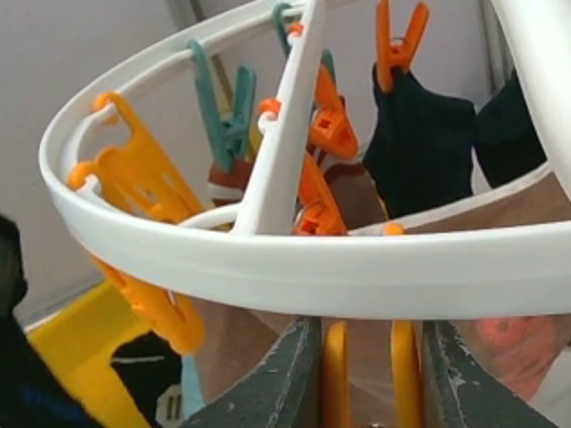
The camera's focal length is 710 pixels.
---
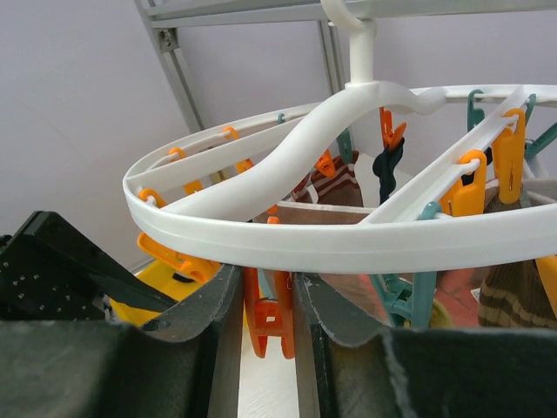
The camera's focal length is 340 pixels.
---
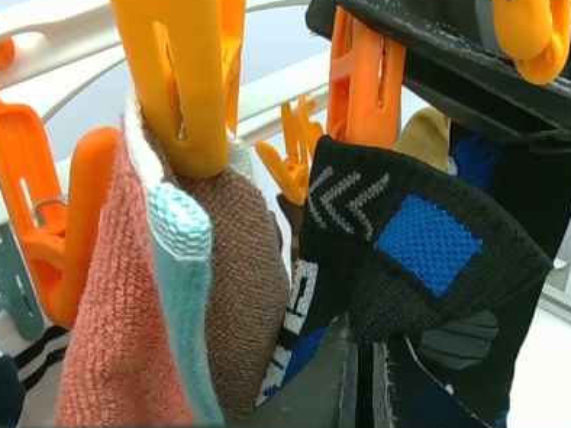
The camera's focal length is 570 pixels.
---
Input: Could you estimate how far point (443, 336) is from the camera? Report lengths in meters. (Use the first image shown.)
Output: The depth is 0.127 metres.
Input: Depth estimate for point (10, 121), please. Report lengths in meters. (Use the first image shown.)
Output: Maybe 0.739 metres.
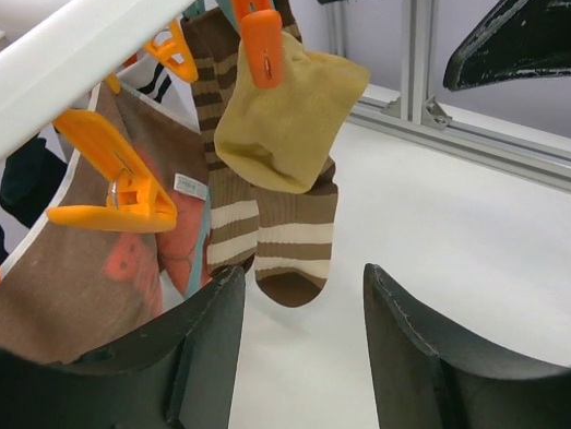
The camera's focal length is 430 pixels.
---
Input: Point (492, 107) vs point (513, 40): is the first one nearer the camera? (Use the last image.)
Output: No.
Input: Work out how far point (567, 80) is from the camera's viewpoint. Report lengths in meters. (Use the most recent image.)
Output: It's roughly 0.683 metres from the lens.
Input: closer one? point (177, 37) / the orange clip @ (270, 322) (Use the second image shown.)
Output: The orange clip @ (270, 322) is in front.
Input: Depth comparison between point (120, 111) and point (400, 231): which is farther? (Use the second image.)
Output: Point (120, 111) is deeper.
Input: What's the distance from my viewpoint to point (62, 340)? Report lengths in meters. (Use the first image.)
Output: Roughly 0.734 metres.
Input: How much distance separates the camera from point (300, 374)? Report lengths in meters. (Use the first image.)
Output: 0.109 metres, roughly.
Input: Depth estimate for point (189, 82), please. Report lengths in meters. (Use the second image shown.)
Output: Roughly 0.639 metres.
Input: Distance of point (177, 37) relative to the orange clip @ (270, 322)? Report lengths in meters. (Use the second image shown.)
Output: Somewhere around 0.590 metres.
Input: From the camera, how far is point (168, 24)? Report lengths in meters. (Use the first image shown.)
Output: Somewhere near 0.754 metres.
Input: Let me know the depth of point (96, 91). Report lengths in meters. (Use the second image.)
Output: The camera is 0.597 metres from point (96, 91).
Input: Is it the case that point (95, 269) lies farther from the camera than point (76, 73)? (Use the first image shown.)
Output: Yes.
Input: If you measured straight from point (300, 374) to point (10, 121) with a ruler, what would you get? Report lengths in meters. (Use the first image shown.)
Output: Somewhere around 0.694 metres.
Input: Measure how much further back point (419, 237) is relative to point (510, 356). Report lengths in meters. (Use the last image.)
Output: Point (419, 237) sits 0.515 metres further back.
